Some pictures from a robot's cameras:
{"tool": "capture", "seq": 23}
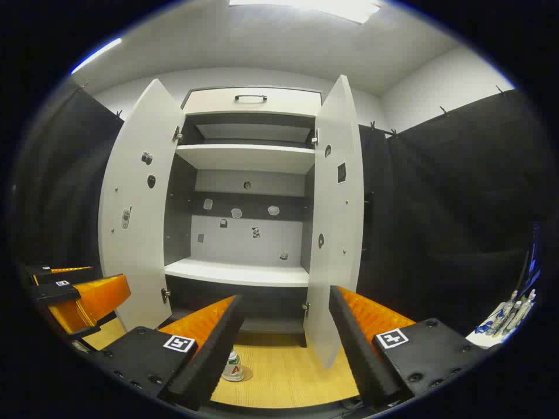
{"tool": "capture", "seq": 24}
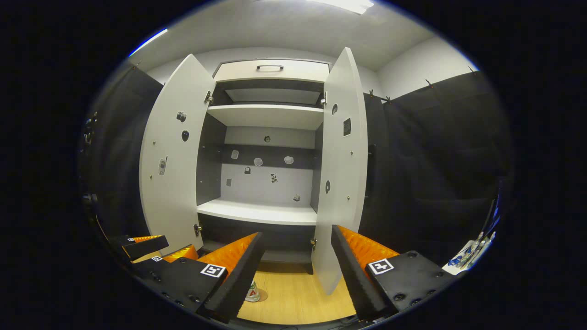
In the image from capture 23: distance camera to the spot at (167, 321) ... 0.44 m
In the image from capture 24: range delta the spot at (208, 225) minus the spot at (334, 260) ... 0.27 m
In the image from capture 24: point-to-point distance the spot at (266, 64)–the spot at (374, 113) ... 1.05 m
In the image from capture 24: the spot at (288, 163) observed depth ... 0.77 m
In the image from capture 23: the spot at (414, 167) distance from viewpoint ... 1.04 m
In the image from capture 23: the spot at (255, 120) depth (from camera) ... 0.64 m
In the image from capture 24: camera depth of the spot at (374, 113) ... 1.10 m
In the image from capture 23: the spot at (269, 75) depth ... 1.88 m
